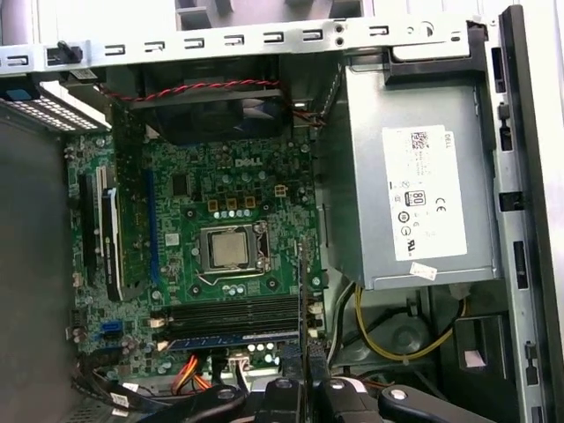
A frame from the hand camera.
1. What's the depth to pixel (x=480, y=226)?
Maybe 20.4 cm.
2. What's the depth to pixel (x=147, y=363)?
Maybe 33.5 cm.
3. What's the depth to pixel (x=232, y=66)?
Maybe 20.5 cm.
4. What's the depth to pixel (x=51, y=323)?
Maybe 30.7 cm.
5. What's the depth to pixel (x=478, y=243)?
Maybe 20.3 cm.
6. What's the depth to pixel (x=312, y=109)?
Maybe 29.9 cm.
